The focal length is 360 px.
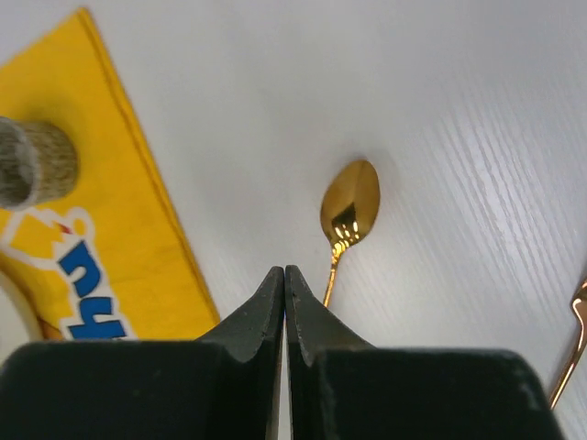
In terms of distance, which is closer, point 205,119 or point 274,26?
point 274,26

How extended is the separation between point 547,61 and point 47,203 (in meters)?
0.384

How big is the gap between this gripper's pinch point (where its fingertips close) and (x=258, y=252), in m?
0.122

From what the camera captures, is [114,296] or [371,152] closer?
[371,152]

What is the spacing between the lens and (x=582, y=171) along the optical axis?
0.660 feet

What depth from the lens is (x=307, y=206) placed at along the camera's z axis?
251 mm

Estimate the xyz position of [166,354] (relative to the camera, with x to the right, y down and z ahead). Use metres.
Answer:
(-0.012, 0.012, 0.034)

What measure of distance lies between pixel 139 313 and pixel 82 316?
0.067m

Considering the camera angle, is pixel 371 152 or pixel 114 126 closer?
pixel 371 152

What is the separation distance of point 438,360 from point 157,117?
27.8 cm

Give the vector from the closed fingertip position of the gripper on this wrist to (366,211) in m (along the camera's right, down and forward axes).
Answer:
(0.049, -0.027, 0.076)

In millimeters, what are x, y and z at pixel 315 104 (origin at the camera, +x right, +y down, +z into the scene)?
(15, -78, 234)

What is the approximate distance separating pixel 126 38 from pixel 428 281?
277mm

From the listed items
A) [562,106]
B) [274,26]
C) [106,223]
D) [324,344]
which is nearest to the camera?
[324,344]

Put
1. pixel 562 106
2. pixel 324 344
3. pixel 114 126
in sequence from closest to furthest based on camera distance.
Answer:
pixel 324 344
pixel 562 106
pixel 114 126

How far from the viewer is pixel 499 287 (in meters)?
0.227

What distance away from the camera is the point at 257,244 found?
0.268m

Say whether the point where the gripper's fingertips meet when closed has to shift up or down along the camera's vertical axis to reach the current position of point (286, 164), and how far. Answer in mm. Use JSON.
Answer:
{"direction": "up", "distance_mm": 61}

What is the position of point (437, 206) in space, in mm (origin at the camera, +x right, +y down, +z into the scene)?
(91, -10, 227)

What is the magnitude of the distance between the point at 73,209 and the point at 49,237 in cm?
4.3

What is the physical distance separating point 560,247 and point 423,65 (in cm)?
13.7

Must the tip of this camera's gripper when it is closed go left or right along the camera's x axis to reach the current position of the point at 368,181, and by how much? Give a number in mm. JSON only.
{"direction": "right", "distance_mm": 51}

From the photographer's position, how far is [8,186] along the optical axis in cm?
29.6

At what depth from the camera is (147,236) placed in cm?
29.2

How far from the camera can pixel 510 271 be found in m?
0.223

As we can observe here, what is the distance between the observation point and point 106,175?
29.1cm

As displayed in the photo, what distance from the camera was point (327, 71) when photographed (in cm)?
22.8
